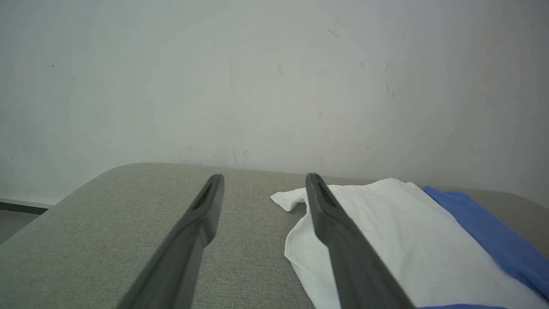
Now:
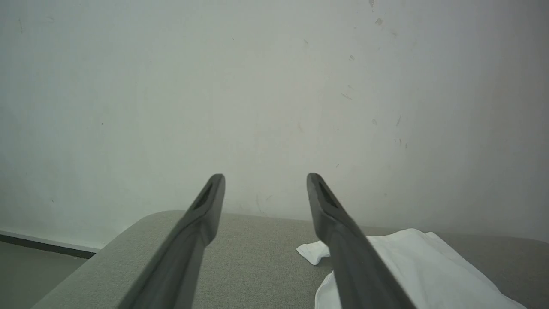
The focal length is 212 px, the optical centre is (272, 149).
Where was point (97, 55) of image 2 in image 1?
out of view
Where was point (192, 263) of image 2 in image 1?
on the gripper
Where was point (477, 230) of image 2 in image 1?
[453, 183]
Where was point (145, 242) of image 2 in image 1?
[104, 192]
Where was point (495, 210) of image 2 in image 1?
[474, 164]
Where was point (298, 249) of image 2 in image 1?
[272, 196]
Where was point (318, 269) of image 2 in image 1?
[291, 216]
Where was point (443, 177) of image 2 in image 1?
[427, 129]
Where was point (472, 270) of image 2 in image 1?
[449, 217]
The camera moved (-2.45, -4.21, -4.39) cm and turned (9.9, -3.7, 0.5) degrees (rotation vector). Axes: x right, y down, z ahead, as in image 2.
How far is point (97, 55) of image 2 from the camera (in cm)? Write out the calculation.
Same point in image 1: out of view, so can't triangulate
Estimated depth ≈ 59.8 cm
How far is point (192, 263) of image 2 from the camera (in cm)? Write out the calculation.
Same point in image 1: it moves with the camera, so can't triangulate
Estimated depth ≈ 6.8 cm
